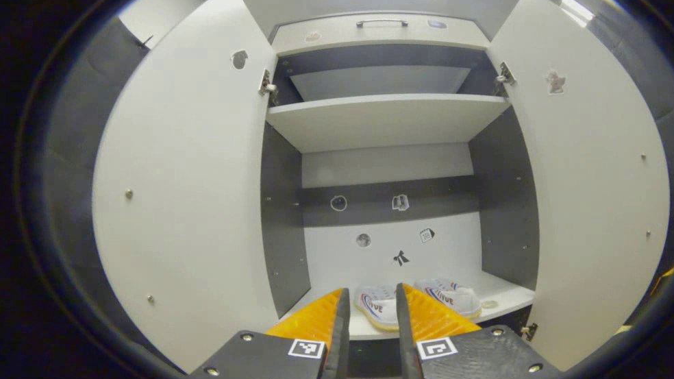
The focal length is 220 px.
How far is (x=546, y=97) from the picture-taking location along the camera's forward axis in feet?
0.642

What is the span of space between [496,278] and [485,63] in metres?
0.623

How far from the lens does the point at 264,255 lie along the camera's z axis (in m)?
0.355

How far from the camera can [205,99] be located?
0.211 meters

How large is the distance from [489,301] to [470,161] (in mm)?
454

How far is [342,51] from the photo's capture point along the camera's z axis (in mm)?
399

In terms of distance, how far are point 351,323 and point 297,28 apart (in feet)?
2.565

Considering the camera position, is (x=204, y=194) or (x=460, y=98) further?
(x=460, y=98)

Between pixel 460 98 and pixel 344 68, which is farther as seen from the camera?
pixel 344 68

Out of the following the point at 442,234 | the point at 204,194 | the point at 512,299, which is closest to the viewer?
the point at 204,194

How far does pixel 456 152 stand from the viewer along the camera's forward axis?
578 mm

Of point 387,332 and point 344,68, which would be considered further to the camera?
point 344,68

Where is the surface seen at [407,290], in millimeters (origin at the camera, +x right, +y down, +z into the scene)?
(45, 79, 130)

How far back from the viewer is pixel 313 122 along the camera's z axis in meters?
0.451

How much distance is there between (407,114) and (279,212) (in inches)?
14.17

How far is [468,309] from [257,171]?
441mm

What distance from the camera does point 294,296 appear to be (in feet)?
1.520

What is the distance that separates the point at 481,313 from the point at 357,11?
0.827 m

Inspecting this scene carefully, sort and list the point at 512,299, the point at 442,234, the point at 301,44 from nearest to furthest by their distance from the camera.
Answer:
the point at 512,299, the point at 301,44, the point at 442,234

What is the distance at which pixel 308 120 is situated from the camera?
17.32 inches

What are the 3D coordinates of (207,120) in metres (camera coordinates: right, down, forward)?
(-0.163, -0.090, 0.222)

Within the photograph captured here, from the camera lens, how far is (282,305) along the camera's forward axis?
0.382 meters

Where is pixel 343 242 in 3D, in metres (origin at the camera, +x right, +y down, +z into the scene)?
(0.016, 0.173, 0.616)
